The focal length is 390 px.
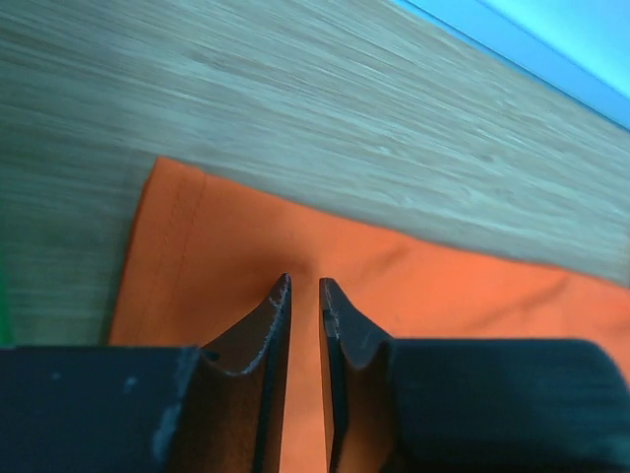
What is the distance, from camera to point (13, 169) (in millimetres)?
114

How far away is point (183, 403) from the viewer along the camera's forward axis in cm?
3.3

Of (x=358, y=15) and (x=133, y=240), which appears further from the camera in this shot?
(x=358, y=15)

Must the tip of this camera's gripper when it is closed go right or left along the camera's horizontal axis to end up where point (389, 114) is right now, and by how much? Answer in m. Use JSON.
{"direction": "right", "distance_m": 0.038}

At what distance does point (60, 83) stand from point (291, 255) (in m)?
0.096

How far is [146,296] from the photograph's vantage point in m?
0.132

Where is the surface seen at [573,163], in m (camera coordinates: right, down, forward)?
(0.171, -0.050, 0.254)

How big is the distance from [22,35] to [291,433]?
0.168 metres

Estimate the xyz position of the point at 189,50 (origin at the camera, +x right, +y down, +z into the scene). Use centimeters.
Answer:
(-4.5, -6.7, 13.6)

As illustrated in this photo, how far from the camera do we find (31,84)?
0.376ft

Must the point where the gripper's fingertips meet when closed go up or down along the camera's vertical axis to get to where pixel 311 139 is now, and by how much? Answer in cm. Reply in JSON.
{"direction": "up", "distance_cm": 5.9}

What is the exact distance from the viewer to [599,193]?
27.2 cm

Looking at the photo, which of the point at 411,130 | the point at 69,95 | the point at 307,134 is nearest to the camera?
the point at 69,95

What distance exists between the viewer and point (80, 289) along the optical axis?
0.124 meters

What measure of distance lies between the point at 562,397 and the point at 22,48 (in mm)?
151

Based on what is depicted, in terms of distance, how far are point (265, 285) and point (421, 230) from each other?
0.279 ft

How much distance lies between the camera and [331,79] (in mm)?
164

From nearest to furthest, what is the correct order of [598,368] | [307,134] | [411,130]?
[598,368] → [307,134] → [411,130]

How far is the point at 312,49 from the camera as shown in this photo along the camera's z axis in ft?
0.521

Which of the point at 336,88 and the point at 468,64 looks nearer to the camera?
the point at 336,88

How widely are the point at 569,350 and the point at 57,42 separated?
5.86 inches

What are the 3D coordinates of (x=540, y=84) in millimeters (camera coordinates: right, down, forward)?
(137, -94, 232)

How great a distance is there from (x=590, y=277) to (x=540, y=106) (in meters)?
0.121

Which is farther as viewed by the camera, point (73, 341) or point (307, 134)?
point (307, 134)

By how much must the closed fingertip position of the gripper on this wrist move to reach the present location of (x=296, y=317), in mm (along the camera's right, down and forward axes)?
(-5, 14, 10)

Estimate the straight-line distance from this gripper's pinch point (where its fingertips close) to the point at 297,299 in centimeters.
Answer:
1.3

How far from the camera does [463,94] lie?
0.661 feet
